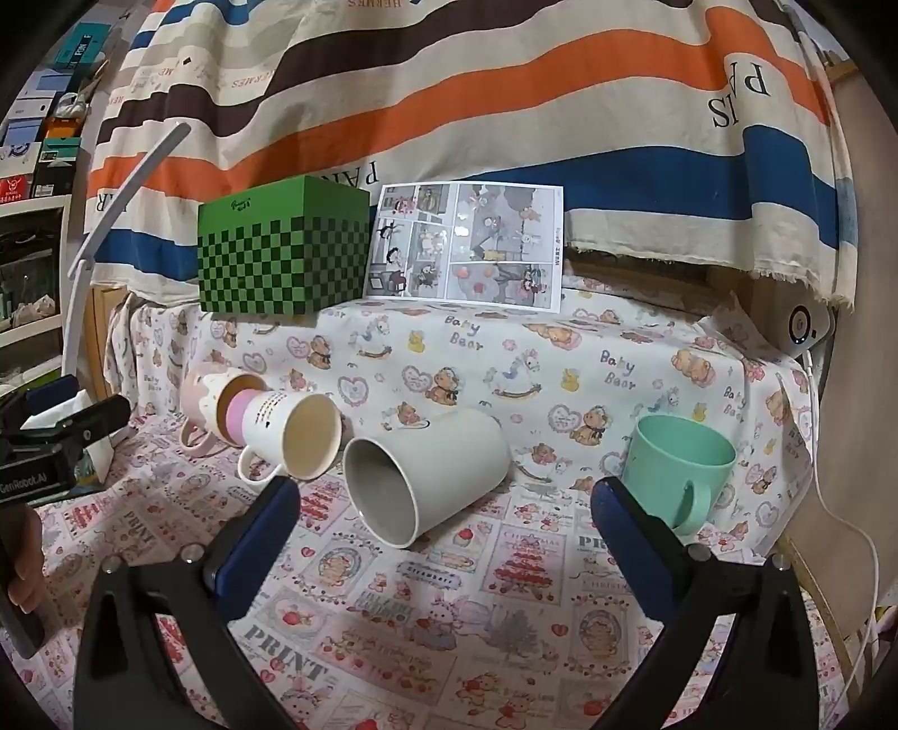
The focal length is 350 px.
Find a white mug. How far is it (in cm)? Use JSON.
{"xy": [409, 477], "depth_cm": 19.6}
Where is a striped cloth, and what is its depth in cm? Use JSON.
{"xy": [687, 130], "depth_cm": 19.3}
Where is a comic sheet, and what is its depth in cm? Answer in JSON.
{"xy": [447, 242], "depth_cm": 37.2}
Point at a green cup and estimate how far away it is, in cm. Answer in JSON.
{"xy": [678, 467], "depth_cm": 18.6}
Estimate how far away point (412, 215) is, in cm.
38.1
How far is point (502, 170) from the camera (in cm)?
36.2
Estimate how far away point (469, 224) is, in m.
0.37
